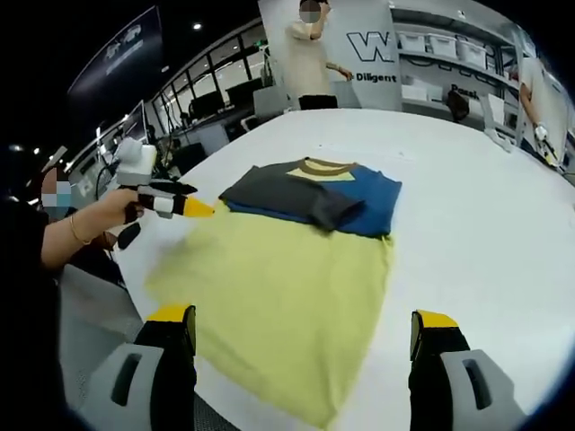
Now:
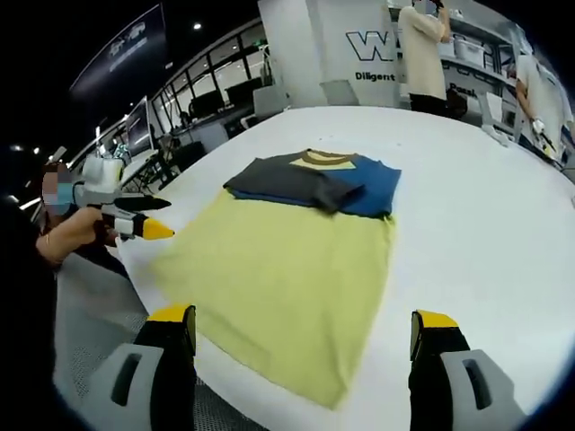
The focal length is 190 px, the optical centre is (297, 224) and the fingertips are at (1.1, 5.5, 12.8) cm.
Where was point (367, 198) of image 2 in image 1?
[365, 216]
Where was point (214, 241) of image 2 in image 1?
[208, 258]
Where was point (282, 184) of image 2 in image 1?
[279, 197]
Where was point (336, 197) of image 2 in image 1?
[334, 214]
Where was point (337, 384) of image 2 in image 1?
[327, 408]
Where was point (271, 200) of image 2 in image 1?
[267, 215]
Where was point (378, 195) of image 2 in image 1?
[377, 212]
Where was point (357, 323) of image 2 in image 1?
[351, 346]
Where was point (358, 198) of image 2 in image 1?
[356, 216]
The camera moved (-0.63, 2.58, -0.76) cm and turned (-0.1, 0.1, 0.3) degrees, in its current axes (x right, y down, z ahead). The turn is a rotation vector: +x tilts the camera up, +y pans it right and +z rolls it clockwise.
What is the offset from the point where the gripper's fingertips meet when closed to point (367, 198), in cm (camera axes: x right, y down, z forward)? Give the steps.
Match in image 1: (365, 216)
Lens distortion: too large to triangulate
Depth ≈ 27.6 cm
Right of the camera ≈ 10.7 cm
Down from the camera ≈ -4.0 cm
Offset = (right, down, depth) - fingertips = (10.7, -4.0, 27.6) - (1.1, 5.5, 12.8) = (9.6, -9.5, 14.8) cm
Between the fingers? no
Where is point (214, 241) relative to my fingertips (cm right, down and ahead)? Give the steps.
Match in image 1: (208, 258)
Lens distortion: too large to triangulate
Depth ≈ 28.8 cm
Right of the camera ≈ -13.6 cm
Down from the camera ≈ 2.8 cm
Offset = (right, down, depth) - fingertips = (-13.6, 2.8, 28.8) - (1.1, 5.5, 12.8) = (-14.7, -2.7, 16.0) cm
Between the fingers? no
